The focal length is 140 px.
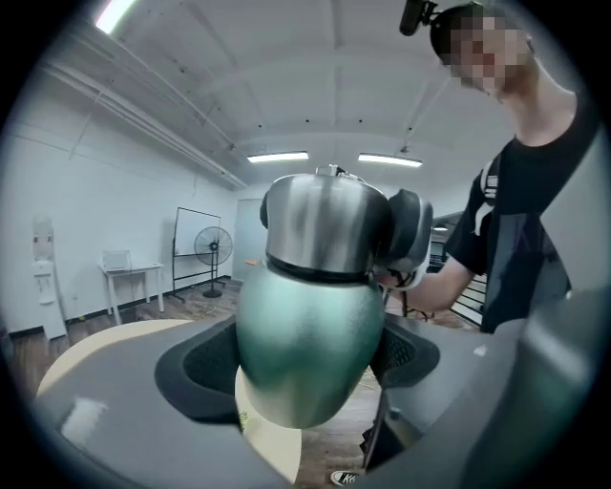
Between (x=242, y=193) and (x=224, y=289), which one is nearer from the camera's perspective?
(x=224, y=289)

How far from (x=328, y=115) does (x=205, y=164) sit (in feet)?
8.57

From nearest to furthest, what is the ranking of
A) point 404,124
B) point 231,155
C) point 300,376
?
point 300,376, point 404,124, point 231,155

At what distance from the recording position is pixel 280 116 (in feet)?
7.45

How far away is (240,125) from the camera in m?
2.47

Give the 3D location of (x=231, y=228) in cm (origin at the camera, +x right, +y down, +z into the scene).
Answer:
(-211.4, -42.8, 386.5)

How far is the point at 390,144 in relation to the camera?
2.61 m

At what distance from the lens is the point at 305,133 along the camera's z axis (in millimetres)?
2515

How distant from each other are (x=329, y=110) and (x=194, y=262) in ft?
13.48

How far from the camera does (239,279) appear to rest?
3826 millimetres

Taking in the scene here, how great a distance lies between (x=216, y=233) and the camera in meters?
2.80

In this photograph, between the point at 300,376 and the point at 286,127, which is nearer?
the point at 300,376

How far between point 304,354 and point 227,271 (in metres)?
4.37

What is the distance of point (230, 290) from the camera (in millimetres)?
2991

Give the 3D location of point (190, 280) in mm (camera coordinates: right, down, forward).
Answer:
(-2501, 803, 2609)

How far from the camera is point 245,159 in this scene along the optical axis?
10.804ft

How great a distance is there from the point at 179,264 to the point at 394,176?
18.484ft

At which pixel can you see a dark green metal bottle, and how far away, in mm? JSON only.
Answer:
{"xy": [306, 343], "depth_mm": 79}
